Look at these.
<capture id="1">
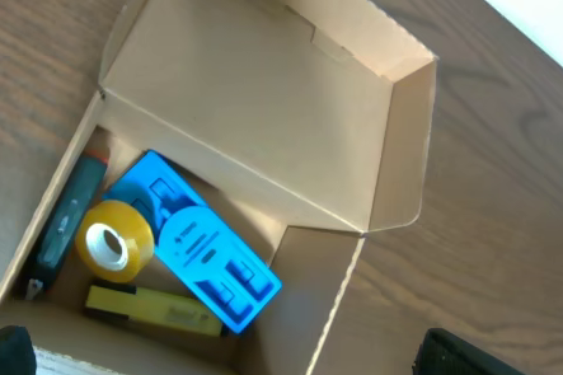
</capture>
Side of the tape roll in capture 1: left.
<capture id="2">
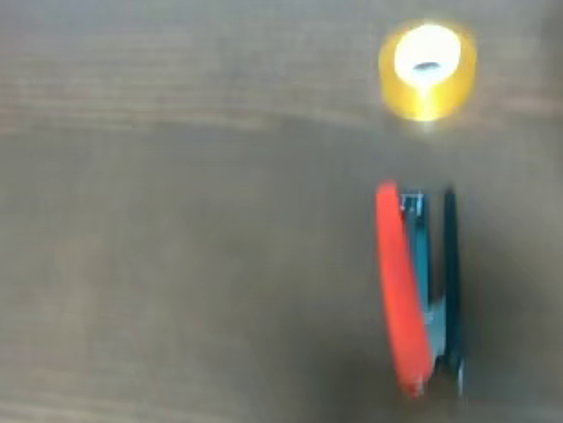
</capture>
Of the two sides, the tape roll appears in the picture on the right.
